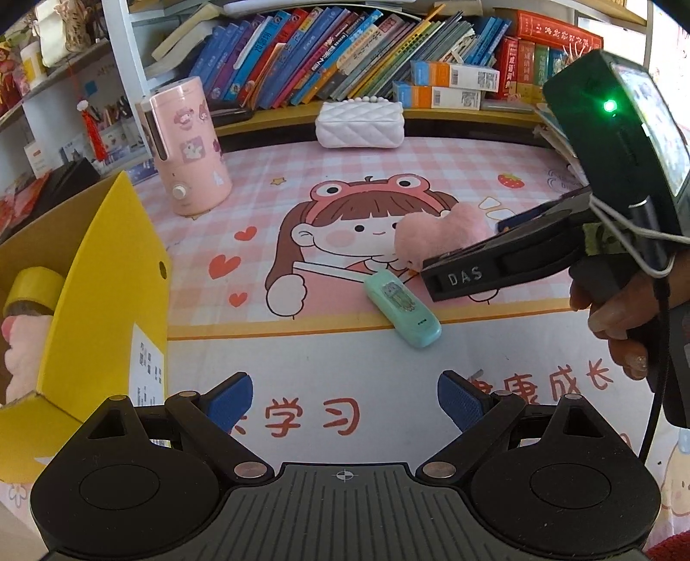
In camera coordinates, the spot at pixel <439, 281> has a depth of 7.0in.
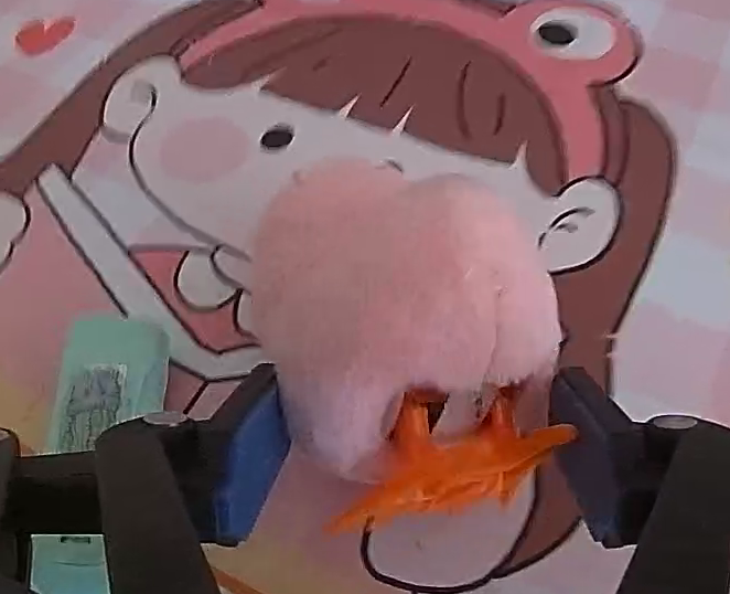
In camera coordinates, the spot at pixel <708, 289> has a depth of 8.0in.
